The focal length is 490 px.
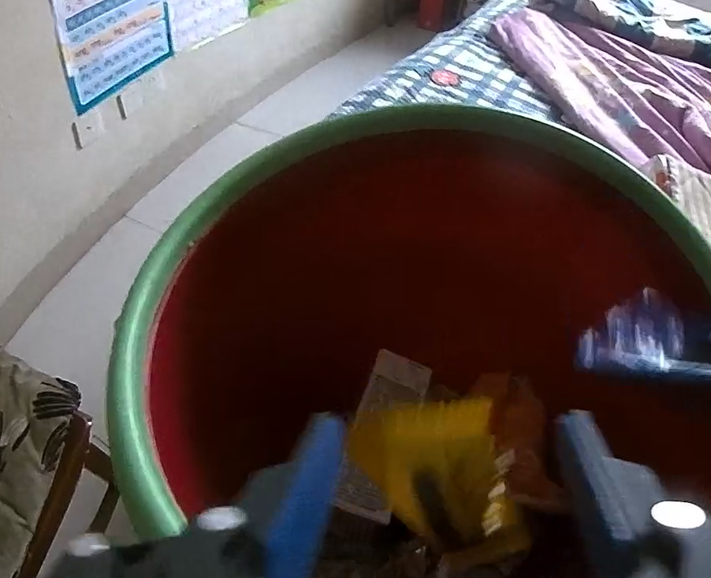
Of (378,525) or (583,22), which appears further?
(583,22)

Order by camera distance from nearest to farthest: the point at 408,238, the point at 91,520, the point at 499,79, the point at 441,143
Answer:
1. the point at 441,143
2. the point at 408,238
3. the point at 91,520
4. the point at 499,79

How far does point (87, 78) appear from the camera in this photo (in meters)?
1.106

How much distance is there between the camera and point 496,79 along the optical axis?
110.6 centimetres

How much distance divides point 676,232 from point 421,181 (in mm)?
124

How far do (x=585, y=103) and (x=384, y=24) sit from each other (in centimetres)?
186.2

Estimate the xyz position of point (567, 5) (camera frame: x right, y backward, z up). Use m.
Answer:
(0.658, -1.314, 0.968)

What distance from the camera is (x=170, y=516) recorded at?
4.18 inches

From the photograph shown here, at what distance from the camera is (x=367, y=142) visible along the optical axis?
0.729 ft

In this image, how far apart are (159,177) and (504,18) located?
1251mm

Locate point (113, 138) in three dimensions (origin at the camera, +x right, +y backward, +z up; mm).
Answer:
(-757, -1300, 447)

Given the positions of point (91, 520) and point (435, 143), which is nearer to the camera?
point (435, 143)

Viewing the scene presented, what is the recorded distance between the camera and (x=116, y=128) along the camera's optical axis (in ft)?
4.259

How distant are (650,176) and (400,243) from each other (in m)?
0.211

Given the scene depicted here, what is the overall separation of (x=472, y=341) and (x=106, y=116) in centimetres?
137.8

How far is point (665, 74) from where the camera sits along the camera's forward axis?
45.32 inches

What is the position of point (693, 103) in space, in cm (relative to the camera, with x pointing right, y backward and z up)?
(90.9, -103.9, 53.6)

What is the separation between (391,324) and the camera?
0.273 metres

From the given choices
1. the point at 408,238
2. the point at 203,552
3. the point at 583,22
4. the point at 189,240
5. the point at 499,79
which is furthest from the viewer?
the point at 583,22

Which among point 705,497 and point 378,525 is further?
point 378,525

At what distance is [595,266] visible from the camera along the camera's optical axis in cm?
21.6

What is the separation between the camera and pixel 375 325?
27.1 centimetres

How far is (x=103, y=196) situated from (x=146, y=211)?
0.523 ft
